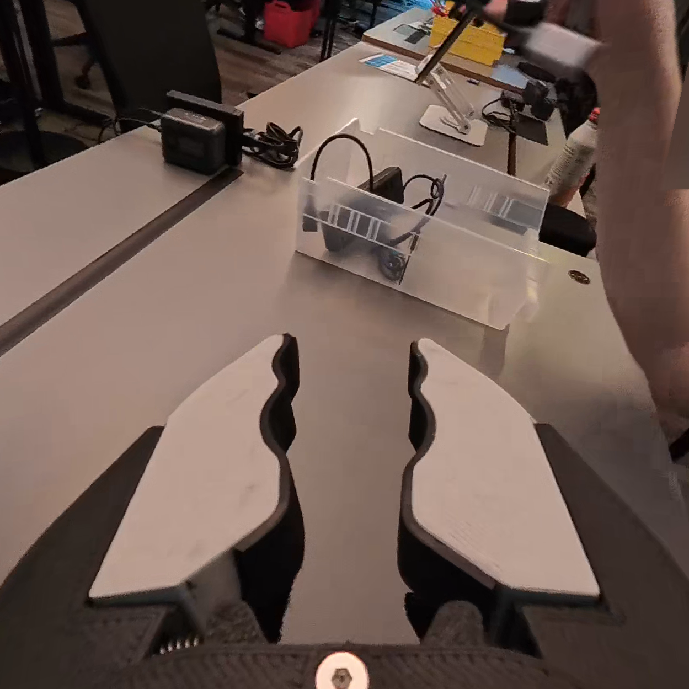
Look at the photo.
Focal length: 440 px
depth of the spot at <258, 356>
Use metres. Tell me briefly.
From the lens, the spot at <258, 356> is about 0.117 metres away.

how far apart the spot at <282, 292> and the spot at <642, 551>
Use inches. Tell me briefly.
The spot at <282, 292> and the spot at <642, 551> sit about 17.3 inches from each other.

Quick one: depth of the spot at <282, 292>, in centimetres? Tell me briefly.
The distance from the camera to the spot at <282, 292> is 48.2 centimetres.

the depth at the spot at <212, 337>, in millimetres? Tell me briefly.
In camera coordinates, the spot at <212, 337> has a depth of 410 millimetres.

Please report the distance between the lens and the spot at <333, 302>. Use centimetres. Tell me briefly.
The z-distance from the camera to the spot at <333, 302> is 49.0 centimetres.

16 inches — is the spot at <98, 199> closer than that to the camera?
No.

